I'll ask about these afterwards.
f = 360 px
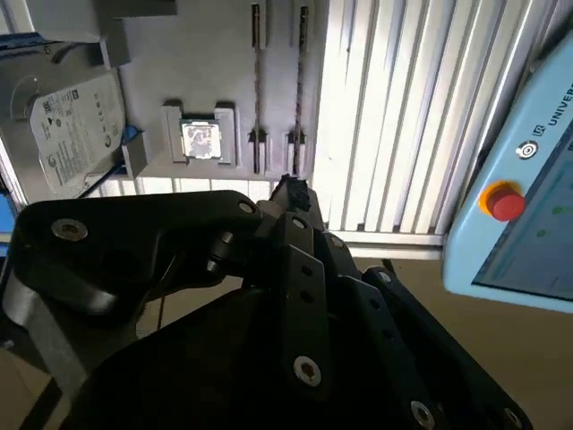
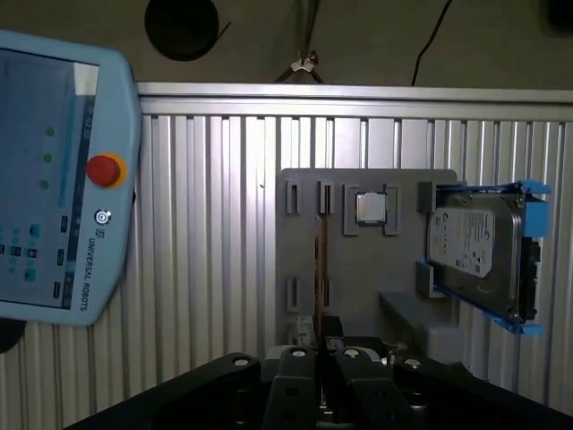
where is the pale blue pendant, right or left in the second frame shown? left
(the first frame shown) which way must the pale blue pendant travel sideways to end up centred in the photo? left
